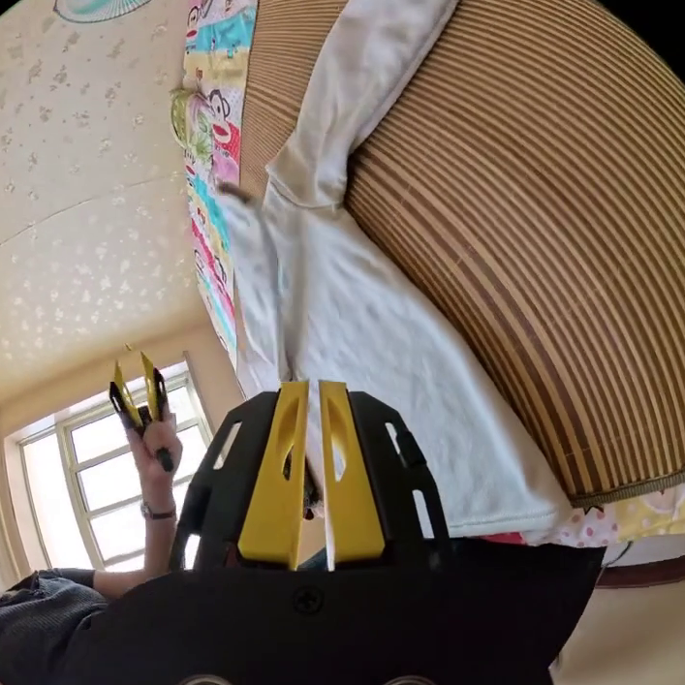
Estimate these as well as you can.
Can you tell me whether the spot at 468,371 or the spot at 104,372 is closer to the camera? spot at 468,371
From where this photo was taken, how far away is the spot at 79,393 in centimetres? Digits only. 156.6
Depth to the spot at 436,329, please. [centimetres] Digits only. 27.3
Report the depth value at the spot at 502,423. [centimetres] Digits only. 22.0
Does the spot at 130,349 or the spot at 511,393 sit farther from the camera? spot at 130,349
Estimate the true distance between the spot at 468,371 and the spot at 130,349. [centimetres] Digits only. 230.8
